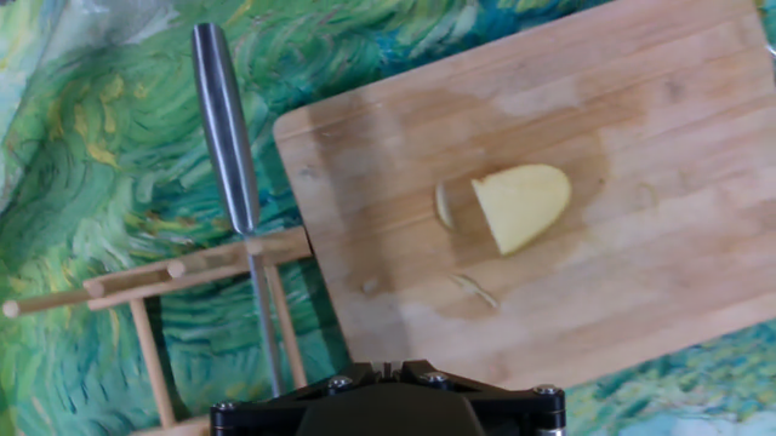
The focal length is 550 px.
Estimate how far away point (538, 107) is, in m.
0.368
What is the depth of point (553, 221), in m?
0.343
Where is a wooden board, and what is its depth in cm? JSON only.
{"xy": [621, 96], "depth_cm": 36.8}
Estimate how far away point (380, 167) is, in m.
0.370
